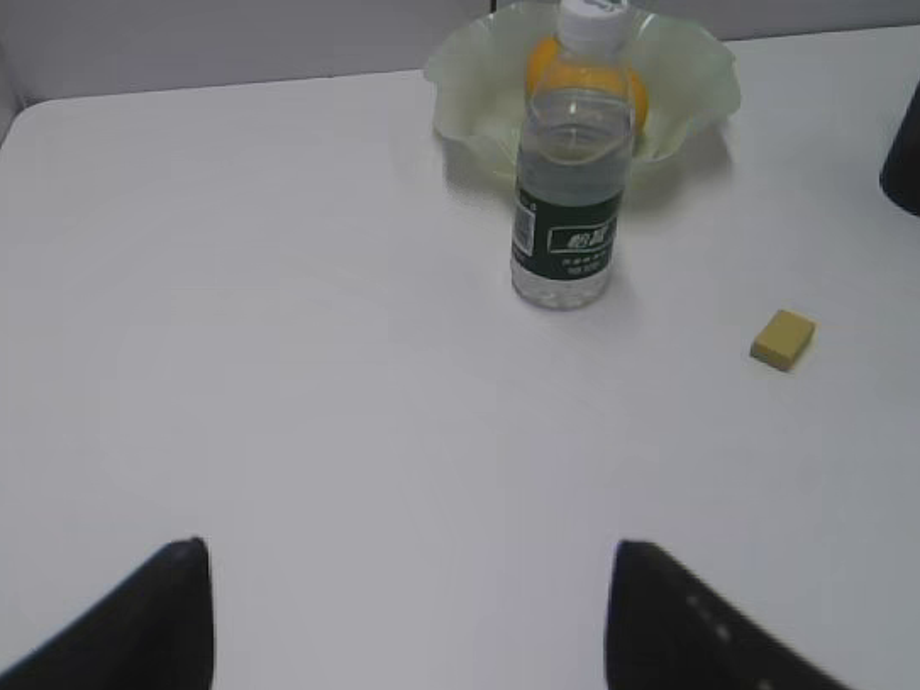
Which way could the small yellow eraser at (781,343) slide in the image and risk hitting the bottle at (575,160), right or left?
left
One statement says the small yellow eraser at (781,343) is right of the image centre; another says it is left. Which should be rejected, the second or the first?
the second
